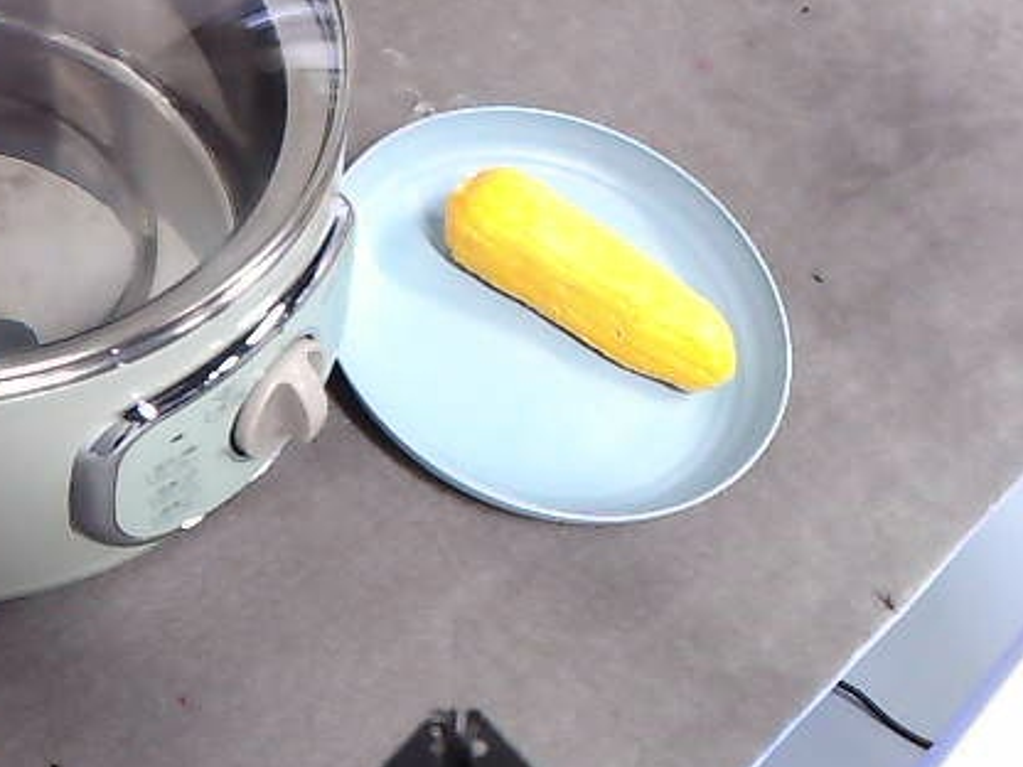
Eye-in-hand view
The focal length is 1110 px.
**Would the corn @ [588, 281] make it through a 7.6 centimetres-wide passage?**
Yes.

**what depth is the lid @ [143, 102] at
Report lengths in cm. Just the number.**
39.6

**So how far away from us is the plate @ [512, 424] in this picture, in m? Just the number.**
0.435

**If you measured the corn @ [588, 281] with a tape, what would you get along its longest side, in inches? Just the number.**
5.4

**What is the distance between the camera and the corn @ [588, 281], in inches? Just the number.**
17.4

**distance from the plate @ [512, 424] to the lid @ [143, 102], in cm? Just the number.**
17.6

